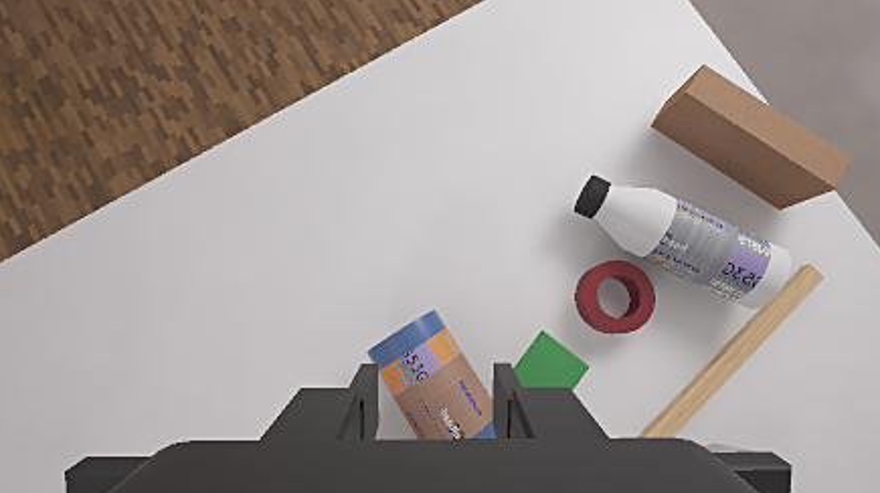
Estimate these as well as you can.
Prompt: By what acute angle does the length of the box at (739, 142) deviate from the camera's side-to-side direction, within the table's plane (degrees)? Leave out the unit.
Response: 35

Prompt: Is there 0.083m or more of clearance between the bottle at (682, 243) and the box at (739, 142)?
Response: nope

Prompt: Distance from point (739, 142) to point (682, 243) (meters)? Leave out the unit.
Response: 0.091

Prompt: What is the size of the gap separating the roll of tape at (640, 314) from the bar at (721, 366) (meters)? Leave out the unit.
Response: 0.058

